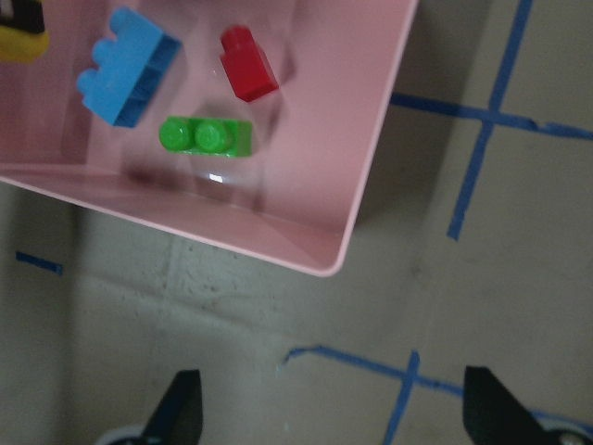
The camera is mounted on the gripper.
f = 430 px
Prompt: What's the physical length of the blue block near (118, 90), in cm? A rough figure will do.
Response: I'd guess 9 cm.

